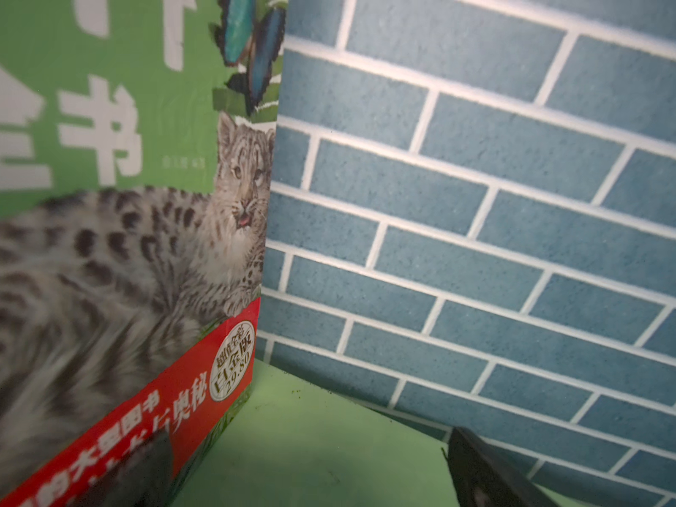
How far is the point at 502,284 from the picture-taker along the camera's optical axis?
23.6 cm

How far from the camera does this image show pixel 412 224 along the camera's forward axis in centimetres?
22.4

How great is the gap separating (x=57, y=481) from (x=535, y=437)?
0.36 m

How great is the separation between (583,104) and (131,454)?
11.08 inches

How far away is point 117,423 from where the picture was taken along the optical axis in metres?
0.07

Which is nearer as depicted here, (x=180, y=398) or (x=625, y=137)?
(x=180, y=398)

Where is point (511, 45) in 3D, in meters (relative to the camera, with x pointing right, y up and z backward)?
(0.102, 0.115, -0.192)

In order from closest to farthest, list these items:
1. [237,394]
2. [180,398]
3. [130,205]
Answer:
[130,205]
[180,398]
[237,394]

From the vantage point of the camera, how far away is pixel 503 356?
256 millimetres

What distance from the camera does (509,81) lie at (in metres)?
0.20

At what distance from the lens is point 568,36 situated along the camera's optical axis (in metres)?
0.19

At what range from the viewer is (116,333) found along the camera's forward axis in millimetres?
64

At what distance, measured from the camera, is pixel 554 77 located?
19.6cm

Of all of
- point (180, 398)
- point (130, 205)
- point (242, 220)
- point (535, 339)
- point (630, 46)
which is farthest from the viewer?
point (535, 339)

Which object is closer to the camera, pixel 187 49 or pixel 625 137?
pixel 187 49

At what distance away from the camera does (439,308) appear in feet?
0.80

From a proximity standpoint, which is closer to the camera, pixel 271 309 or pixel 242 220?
pixel 242 220

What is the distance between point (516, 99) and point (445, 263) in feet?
0.35

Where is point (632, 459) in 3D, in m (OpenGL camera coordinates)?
(0.277, -0.182, -0.285)

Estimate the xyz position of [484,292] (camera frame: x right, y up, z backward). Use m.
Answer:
(0.116, -0.031, -0.239)

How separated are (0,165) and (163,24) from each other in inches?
1.76

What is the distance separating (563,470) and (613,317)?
162mm

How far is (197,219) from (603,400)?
0.35m
